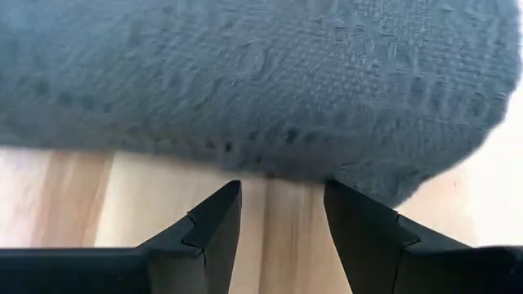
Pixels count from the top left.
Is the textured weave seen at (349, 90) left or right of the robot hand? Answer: right
